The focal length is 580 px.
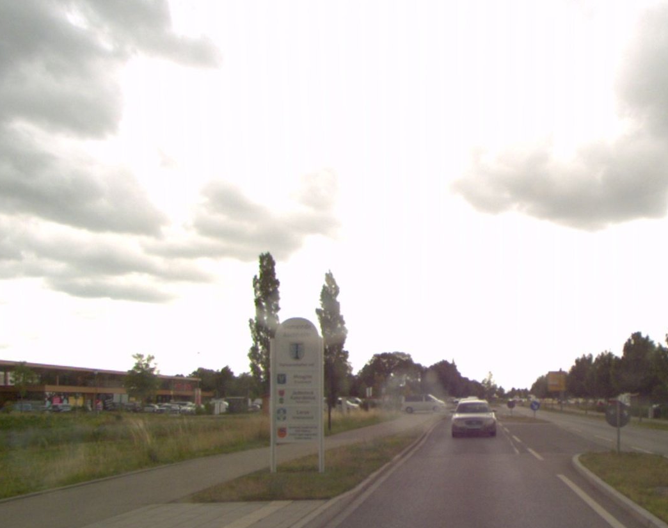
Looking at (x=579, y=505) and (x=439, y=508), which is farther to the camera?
(x=439, y=508)

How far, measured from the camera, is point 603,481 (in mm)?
8713

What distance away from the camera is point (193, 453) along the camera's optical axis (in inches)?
632

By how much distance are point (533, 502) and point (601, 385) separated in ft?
161

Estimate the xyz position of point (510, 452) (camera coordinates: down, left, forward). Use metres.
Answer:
(5.17, -4.98, 15.25)

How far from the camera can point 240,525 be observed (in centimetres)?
707

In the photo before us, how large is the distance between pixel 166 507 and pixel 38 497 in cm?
289

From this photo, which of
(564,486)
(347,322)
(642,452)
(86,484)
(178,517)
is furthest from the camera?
(347,322)

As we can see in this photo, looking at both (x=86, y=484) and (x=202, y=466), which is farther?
(x=202, y=466)

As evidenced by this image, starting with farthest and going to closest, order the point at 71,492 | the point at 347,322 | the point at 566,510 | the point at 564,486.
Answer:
the point at 347,322
the point at 71,492
the point at 564,486
the point at 566,510

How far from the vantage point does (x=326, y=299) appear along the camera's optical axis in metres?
64.4

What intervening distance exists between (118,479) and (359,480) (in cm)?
518

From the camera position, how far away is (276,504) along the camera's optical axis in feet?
26.3

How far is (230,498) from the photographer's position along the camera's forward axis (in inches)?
354

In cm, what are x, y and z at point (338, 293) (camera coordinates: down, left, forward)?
(330, -98, 6554)

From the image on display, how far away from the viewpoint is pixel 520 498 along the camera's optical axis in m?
8.20

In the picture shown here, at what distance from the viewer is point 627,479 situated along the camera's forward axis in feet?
29.6

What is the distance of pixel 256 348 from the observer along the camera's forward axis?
65.7 metres

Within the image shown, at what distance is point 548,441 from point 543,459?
537 centimetres

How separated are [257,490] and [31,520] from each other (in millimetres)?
3000

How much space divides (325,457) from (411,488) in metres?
4.82

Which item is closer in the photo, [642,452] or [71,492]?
[71,492]

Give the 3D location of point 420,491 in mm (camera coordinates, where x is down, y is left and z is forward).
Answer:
(3855, -1471, 9454)
